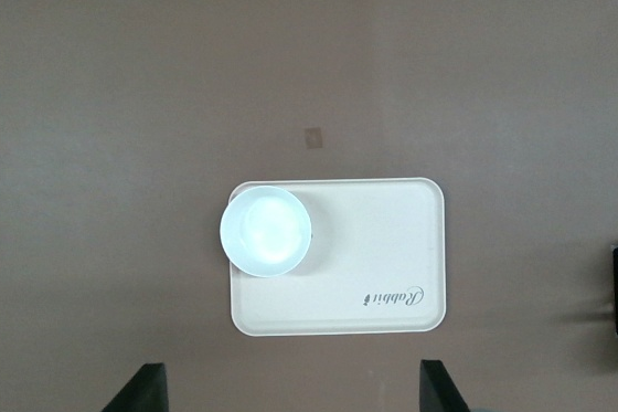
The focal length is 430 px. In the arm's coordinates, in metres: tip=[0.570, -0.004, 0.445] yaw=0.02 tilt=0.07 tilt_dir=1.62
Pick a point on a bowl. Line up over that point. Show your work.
Bowl: at (266, 224)
Going straight down, the gripper lands at: (316, 245)
Gap right in the image ≈ -0.068 m
Gap up in the image ≈ 0.032 m
Image right, in the arm's axes = (cos(yaw), sin(yaw)) = (cos(0.02), sin(0.02)) = (1.000, 0.020)
Image up, in the arm's axes = (-sin(yaw), cos(yaw)) = (-0.020, 1.000)
Move = gap right * image right + gap up * image up = -0.068 * (1.000, 0.020) + 0.032 * (-0.020, 1.000) = (-0.069, 0.031) m
New position = tip + move = (0.570, -0.004) + (-0.069, 0.031) = (0.501, 0.027) m
Length of the move = sqrt((-0.069)^2 + 0.031^2) = 0.076 m
Already lined up (within 0.02 m)? 0.076 >= 0.02, so no
